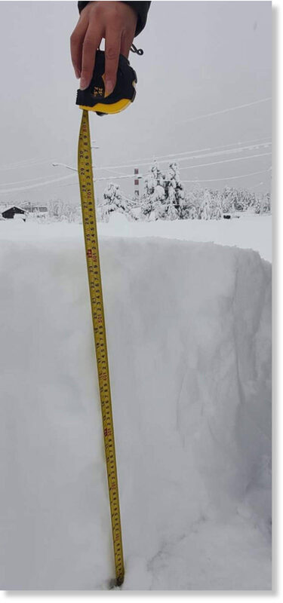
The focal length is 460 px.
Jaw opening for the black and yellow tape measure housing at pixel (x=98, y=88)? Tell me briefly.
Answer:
Just about 88 millimetres.
